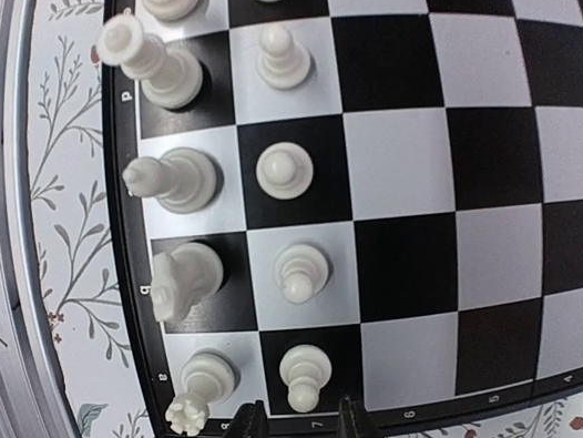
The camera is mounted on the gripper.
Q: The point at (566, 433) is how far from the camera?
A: Approx. 12.4 cm.
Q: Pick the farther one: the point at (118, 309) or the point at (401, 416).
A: The point at (118, 309).
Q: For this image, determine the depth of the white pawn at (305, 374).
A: Approx. 10.3 cm.
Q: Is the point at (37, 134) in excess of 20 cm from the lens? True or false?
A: False.
